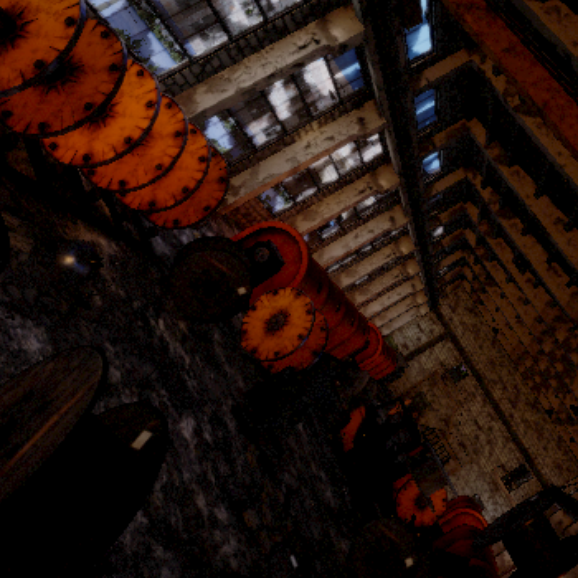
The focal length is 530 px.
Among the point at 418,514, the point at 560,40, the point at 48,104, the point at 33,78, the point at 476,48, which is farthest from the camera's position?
the point at 418,514

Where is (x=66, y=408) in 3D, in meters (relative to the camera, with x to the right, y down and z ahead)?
(-1.42, 0.75, 3.97)

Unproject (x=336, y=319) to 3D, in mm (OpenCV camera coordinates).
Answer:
(1892, 1097, 20726)

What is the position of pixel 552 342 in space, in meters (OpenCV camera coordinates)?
(15.53, 3.22, 29.82)

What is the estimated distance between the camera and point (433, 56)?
52.5ft

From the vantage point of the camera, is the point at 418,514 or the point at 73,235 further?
the point at 418,514

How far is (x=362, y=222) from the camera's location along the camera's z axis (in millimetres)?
25174

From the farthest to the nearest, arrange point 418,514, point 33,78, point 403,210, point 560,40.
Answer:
point 403,210, point 418,514, point 560,40, point 33,78

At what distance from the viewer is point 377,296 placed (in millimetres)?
37623

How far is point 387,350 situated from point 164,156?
26.8 metres

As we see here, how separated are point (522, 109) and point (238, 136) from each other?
101 ft

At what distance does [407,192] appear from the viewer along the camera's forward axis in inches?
870

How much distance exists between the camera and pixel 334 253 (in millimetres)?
25582

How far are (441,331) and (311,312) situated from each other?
1366 inches

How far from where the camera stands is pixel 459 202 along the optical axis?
28.7 metres

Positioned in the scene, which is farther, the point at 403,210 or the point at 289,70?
the point at 403,210

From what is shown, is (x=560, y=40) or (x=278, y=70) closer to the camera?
(x=560, y=40)

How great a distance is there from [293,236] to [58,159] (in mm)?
8303

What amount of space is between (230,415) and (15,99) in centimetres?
628

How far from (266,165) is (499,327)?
108ft

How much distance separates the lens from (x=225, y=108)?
13.3 metres

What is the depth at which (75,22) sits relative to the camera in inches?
257

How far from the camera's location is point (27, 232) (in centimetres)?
696
